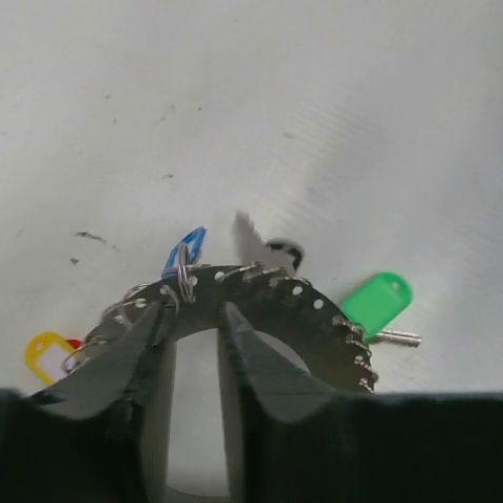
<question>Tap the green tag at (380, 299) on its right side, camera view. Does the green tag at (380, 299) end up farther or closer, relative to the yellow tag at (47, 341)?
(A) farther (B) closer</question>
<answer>B</answer>
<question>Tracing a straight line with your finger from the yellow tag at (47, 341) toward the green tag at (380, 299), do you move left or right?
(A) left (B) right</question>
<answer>B</answer>
